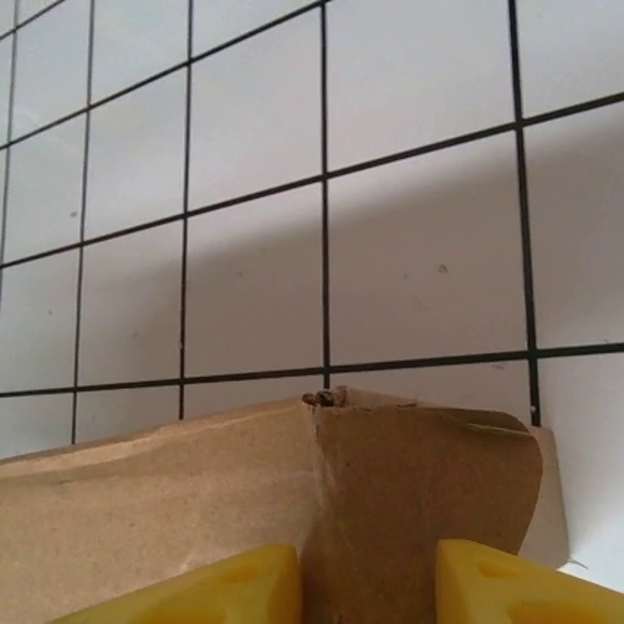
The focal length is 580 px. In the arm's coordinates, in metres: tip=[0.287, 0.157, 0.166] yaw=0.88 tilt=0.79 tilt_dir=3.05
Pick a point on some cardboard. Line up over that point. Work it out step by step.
Cardboard: at (355, 477)
Spot straight below the gripper: (365, 573)
Error right in the picture ≈ -0.002 m
Error up in the picture ≈ 0.015 m
Picture right, in the arm's axes = (cos(yaw), sin(yaw)) = (cos(0.88), sin(0.88)) = (0.637, 0.771)
Picture up, in the arm's axes = (-sin(yaw), cos(yaw)) = (-0.771, 0.637)
Move = error right × picture right + error up × picture up = -0.002 × (0.637, 0.771) + 0.015 × (-0.771, 0.637) = (-0.013, 0.008) m
New position = tip + move = (0.287, 0.157) + (-0.013, 0.008) = (0.274, 0.165) m
Distance to move = √((-0.013)² + 0.008²) = 0.015 m
Lined up already (within 0.02 m)? 0.015 < 0.02, so yes
